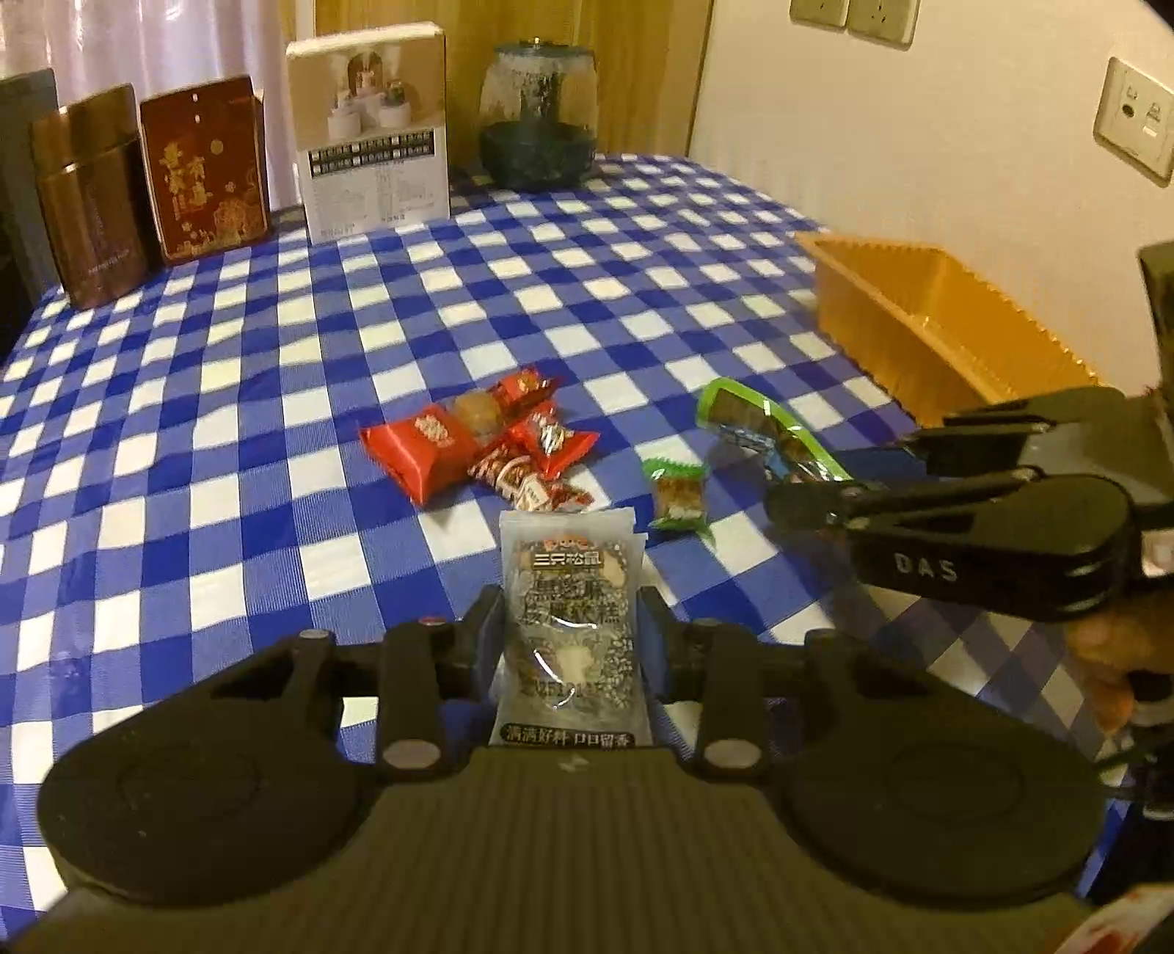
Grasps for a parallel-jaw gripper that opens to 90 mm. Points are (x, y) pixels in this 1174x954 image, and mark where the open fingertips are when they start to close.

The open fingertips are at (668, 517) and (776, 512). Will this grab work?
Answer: No

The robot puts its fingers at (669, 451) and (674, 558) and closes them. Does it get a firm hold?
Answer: Yes

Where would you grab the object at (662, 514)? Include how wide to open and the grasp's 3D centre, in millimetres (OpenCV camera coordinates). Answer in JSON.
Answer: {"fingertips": [[624, 495], [726, 504]], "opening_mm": 47, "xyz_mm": [47, 16, 239]}

